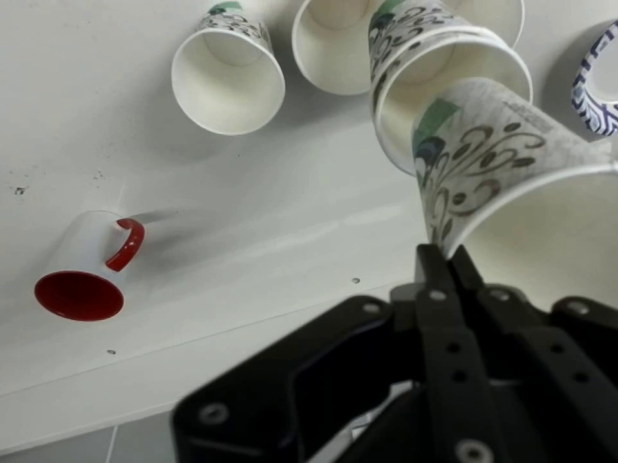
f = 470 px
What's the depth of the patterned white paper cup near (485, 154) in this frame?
The depth is 16.6 centimetres.
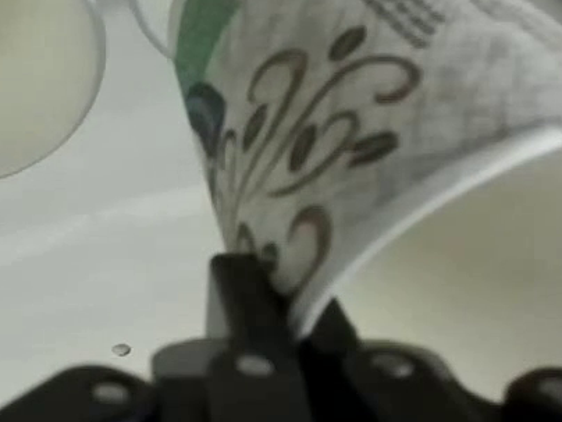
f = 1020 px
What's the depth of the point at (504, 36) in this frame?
The depth is 15.8 centimetres.
